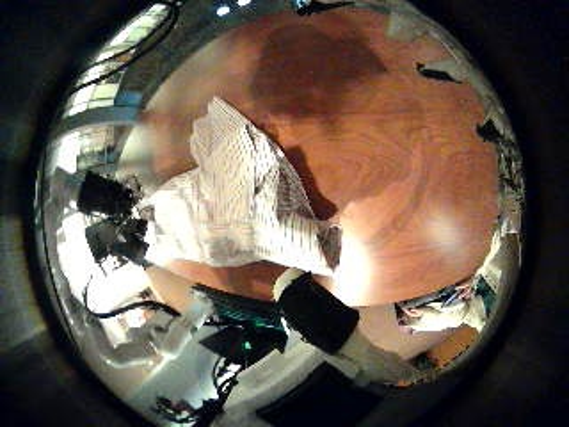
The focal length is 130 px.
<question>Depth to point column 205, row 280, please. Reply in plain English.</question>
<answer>The camera is 0.335 m from point column 205, row 280.</answer>
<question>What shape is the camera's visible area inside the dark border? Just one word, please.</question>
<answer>Round</answer>
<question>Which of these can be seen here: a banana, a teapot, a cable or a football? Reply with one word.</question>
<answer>Cable</answer>
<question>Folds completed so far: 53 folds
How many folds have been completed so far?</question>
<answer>So far, 53 folds have been completed.</answer>
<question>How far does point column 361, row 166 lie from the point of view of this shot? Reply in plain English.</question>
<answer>Depth: 0.148 m.</answer>
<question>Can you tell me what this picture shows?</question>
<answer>A fisheye view looks down on a crumpled striped cloth lying on a wooden table, with robotic gripper parts and cables around the edge.</answer>
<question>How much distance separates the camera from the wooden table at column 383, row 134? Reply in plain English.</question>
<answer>0.126 m, roughly.</answer>
